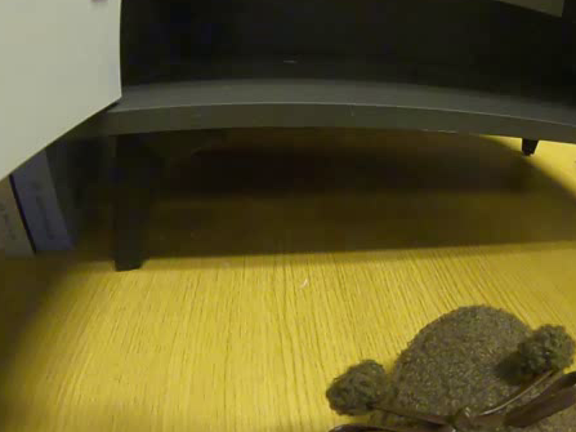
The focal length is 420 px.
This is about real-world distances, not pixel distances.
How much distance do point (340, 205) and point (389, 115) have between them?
0.484 ft

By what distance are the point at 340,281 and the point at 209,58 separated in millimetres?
312

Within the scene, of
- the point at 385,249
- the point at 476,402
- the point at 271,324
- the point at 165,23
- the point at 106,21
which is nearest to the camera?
the point at 476,402

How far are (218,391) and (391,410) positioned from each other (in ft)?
0.35

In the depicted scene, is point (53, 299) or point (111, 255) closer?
point (53, 299)

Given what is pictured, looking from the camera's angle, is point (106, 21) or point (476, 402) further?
point (106, 21)

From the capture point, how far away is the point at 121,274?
0.28m

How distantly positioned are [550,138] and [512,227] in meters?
0.12

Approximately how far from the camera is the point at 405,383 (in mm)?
119

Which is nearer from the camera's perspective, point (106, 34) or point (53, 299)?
point (106, 34)

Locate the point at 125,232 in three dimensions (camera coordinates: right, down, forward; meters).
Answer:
(-0.113, 0.011, 0.269)

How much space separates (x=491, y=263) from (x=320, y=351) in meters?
0.15

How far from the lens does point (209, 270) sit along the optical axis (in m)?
0.28

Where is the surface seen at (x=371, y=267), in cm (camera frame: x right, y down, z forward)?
(5.6, 4.0, 27.2)

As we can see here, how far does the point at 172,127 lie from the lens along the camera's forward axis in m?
0.21

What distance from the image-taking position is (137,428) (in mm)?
161

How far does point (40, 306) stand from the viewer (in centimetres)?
24.3

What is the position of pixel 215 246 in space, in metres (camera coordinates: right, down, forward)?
(-0.054, 0.025, 0.300)

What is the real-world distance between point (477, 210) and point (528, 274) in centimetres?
10.1

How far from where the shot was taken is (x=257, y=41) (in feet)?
1.49

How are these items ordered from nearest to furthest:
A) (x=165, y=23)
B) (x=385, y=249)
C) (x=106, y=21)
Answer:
1. (x=106, y=21)
2. (x=385, y=249)
3. (x=165, y=23)

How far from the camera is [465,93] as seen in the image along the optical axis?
0.27 metres

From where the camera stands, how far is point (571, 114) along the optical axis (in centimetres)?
24.4
